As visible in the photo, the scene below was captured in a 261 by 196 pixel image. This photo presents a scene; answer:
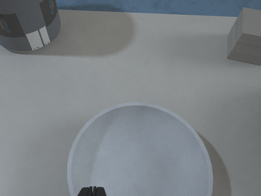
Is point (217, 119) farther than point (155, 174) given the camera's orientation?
Yes

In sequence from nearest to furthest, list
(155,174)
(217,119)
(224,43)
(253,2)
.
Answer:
(155,174) → (217,119) → (224,43) → (253,2)

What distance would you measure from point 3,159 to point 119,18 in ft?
0.643

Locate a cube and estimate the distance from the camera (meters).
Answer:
(255, 36), 0.234 meters

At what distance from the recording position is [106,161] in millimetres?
197

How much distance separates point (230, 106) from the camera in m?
0.236

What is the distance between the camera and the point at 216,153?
211mm

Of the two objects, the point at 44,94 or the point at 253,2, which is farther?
the point at 253,2

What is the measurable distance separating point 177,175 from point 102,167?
6.0cm

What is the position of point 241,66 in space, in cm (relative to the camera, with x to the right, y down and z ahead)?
(11.6, -3.3, 26.1)

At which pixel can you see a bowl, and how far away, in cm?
[139,154], 20.2 cm

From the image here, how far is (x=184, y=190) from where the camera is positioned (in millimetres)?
185

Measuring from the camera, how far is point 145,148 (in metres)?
0.205

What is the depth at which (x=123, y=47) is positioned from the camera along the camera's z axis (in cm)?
26.6

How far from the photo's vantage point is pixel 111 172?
193 mm

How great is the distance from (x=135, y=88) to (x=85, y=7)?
0.432ft

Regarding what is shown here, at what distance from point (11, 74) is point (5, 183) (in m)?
0.109

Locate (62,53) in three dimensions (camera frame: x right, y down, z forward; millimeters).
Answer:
(-74, -48, 257)

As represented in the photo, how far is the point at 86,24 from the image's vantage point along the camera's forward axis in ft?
0.920
